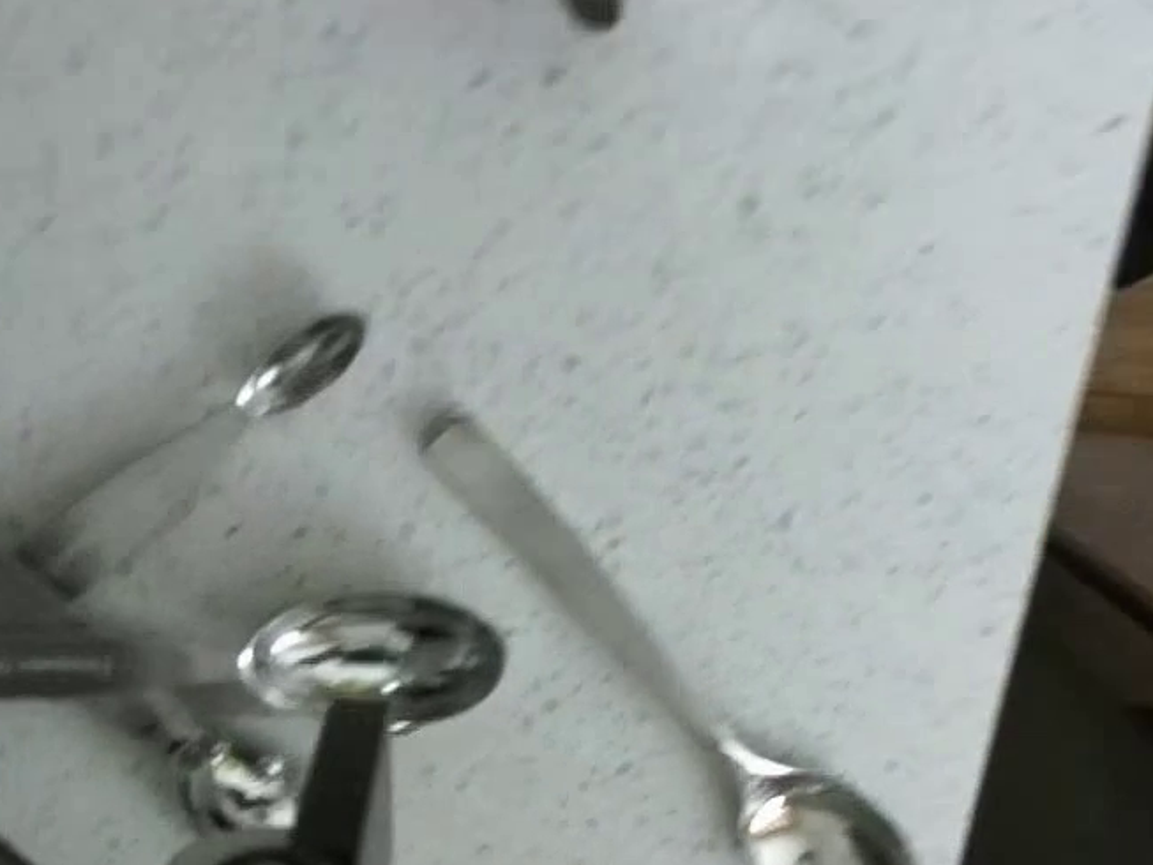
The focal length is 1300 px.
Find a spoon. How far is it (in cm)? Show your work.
Position in the image: (140, 503)
Edge pixels: (46, 574), (364, 322)
Apparent size = √((364 - 46)² + (574 - 322)²) = 406 px
True size ≈ 8.3 cm
Distance = focal length · true size / apparent size = 1300 · 8.3 / 406 = 26.6 cm
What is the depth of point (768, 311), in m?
0.26
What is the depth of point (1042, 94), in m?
0.25
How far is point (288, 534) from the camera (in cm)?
26.8
